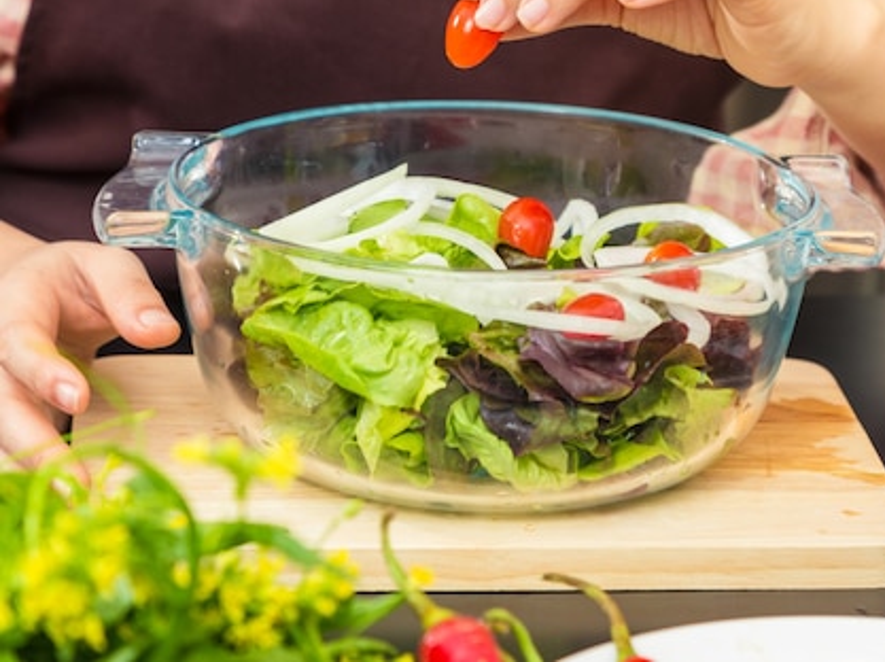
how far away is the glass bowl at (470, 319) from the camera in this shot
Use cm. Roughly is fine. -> 100 centimetres
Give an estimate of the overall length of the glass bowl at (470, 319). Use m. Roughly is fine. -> 0.28 metres
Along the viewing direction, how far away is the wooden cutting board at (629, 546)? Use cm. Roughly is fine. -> 101 centimetres
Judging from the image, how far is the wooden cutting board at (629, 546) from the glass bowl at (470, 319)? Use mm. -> 99 millimetres
